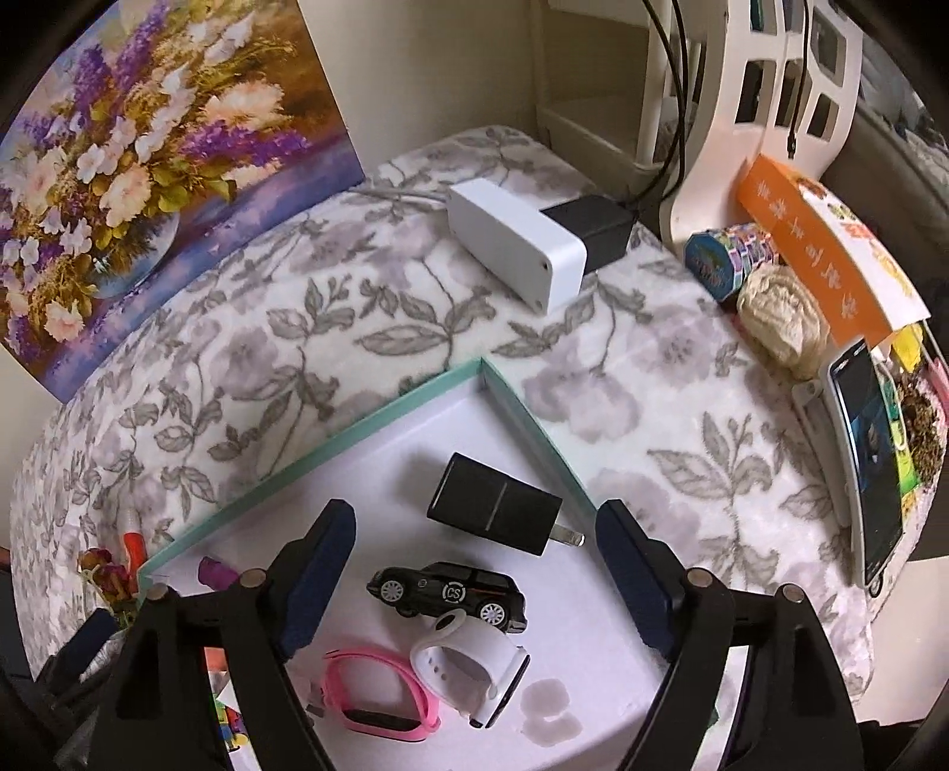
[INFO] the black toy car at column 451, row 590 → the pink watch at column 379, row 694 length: 85 mm
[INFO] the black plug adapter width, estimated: 27 mm
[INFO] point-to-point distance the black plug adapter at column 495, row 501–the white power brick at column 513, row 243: 149 mm
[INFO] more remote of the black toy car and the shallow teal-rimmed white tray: The shallow teal-rimmed white tray
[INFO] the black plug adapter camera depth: 145 mm
